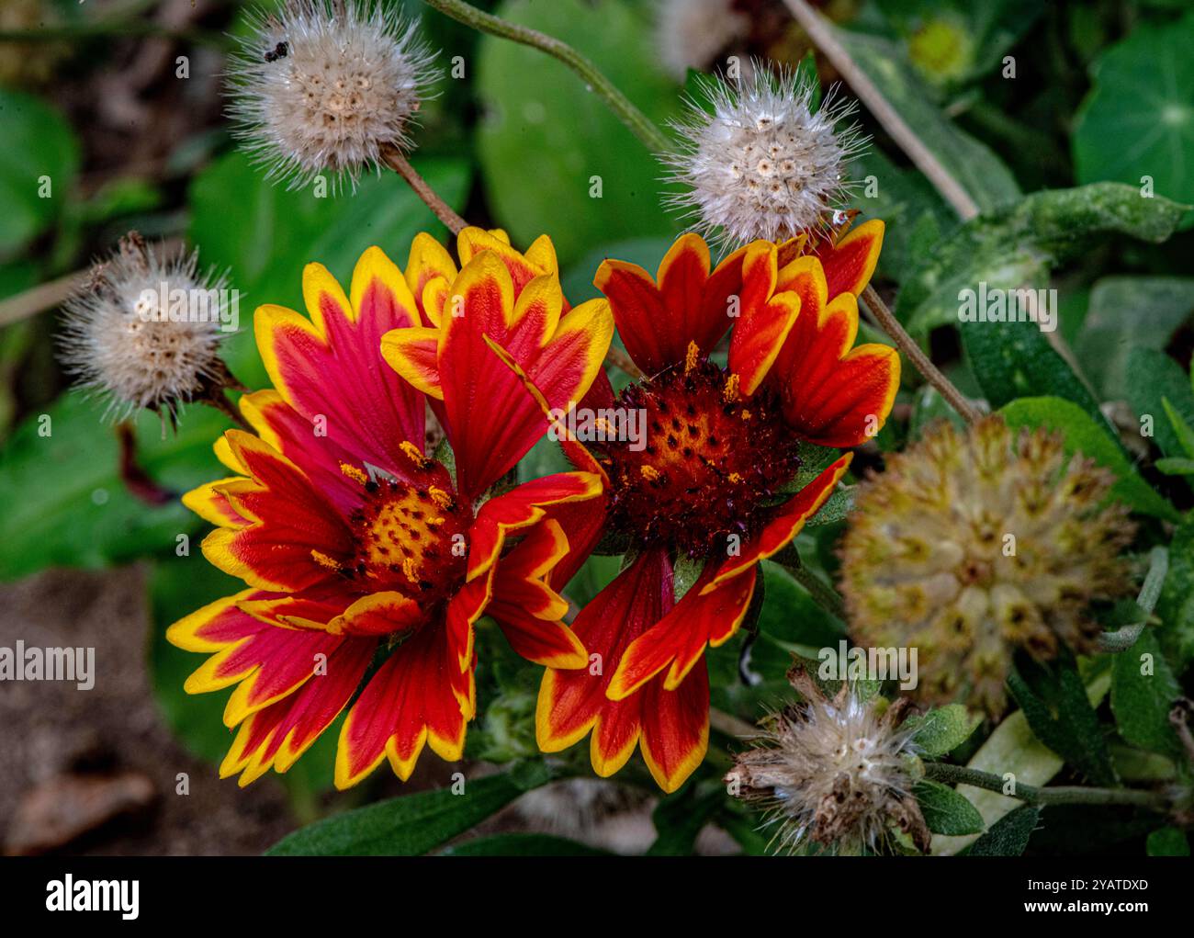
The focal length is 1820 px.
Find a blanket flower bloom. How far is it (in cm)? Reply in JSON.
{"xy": [708, 475], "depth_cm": 21.8}
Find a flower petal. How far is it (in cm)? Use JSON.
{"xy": [345, 361], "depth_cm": 23.2}
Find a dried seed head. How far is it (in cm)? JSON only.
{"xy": [983, 556], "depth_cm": 18.3}
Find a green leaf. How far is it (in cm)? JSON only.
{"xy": [407, 819], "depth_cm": 25.9}
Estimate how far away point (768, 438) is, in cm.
22.2
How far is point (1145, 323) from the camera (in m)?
0.289
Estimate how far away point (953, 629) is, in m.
0.184
